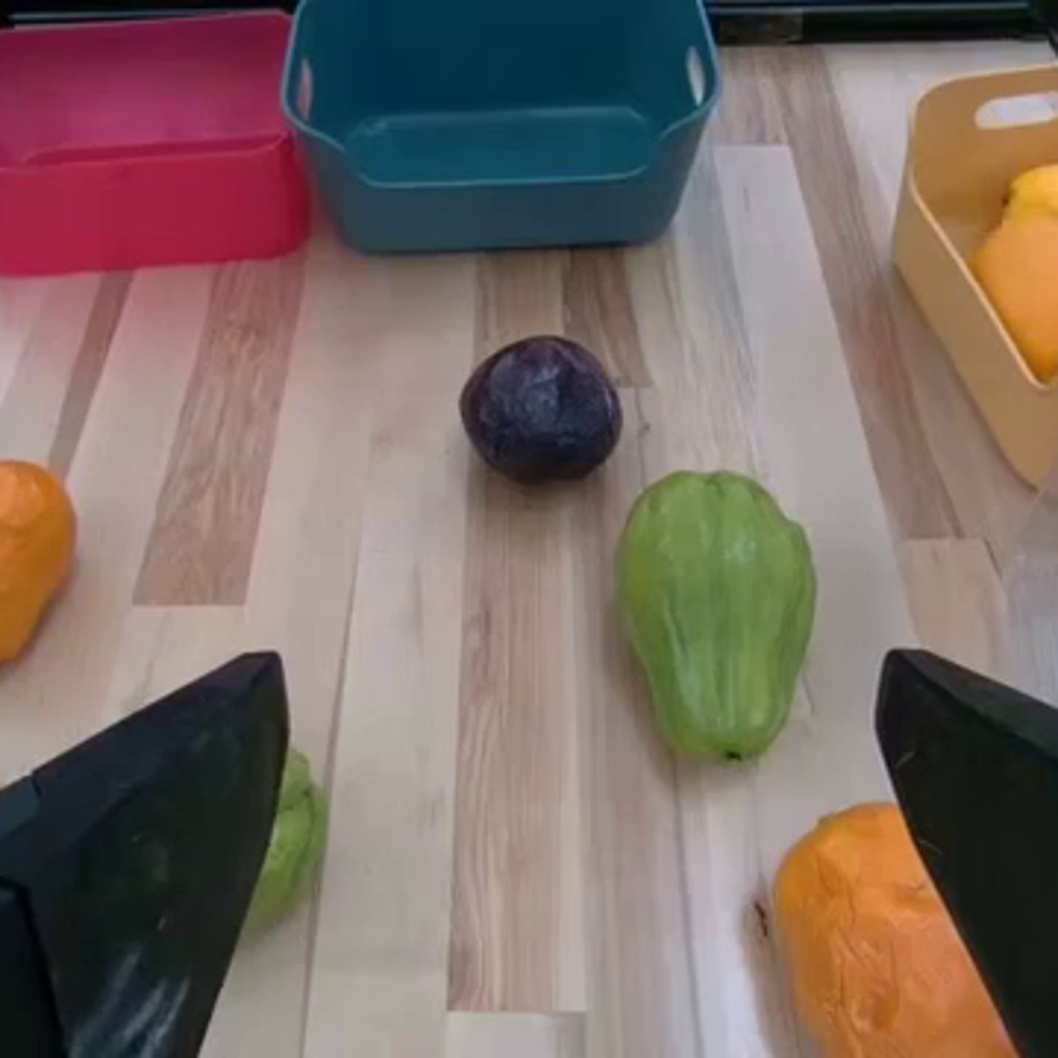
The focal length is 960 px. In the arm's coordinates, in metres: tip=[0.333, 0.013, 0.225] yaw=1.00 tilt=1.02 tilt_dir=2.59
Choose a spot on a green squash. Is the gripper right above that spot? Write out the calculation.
Green squash: at (718, 606)
Going straight down, the gripper lands: below the image
Gap right in the image: about 0.059 m
Gap up in the image: about 0.127 m
Image right, in the arm's axes = (cos(yaw), sin(yaw)) = (cos(1.00), sin(1.00)) = (0.540, 0.841)
Image up, in the arm's axes = (-sin(yaw), cos(yaw)) = (-0.841, 0.540)
Move = gap right * image right + gap up * image up = 0.059 * (0.540, 0.841) + 0.127 * (-0.841, 0.540) = (-0.075, 0.118) m
Goal = tip + move = (0.333, 0.013) + (-0.075, 0.118) = (0.258, 0.131) m
Distance to move = sqrt((-0.075)^2 + 0.118^2) = 0.140 m
Lined up (within 0.02 m)? 0.140 >= 0.02, so no
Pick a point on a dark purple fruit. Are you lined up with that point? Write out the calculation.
Dark purple fruit: at (542, 407)
Going straight down, the gripper lands: below the image
Gap right in the image: about 0.002 m
Gap up in the image: about 0.217 m
Image right, in the arm's axes = (cos(yaw), sin(yaw)) = (cos(1.00), sin(1.00)) = (0.540, 0.841)
Image up, in the arm's axes = (-sin(yaw), cos(yaw)) = (-0.841, 0.540)
Move = gap right * image right + gap up * image up = 0.002 * (0.540, 0.841) + 0.217 * (-0.841, 0.540) = (-0.181, 0.119) m
Goal = tip + move = (0.333, 0.013) + (-0.181, 0.119) = (0.152, 0.132) m
Distance to move = sqrt((-0.181)^2 + 0.119^2) = 0.217 m
Lined up (within 0.02 m)? 0.217 >= 0.02, so no
